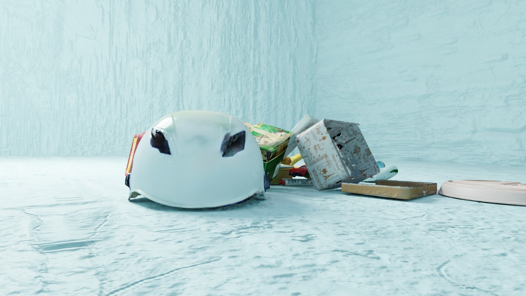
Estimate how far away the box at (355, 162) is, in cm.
77.2
